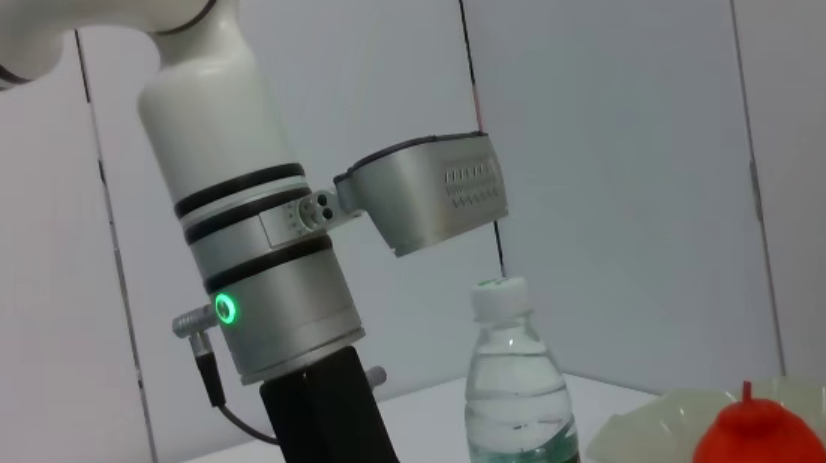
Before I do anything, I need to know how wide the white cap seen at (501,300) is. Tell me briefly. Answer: roughly 3.1 cm
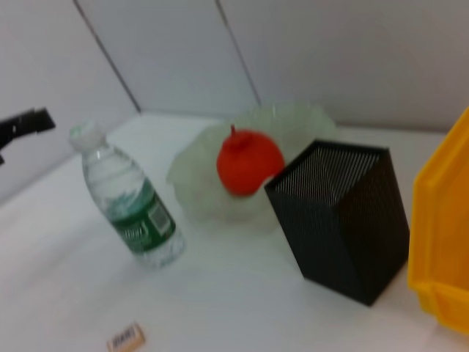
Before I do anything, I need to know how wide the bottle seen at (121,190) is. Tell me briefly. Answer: roughly 5.8 cm
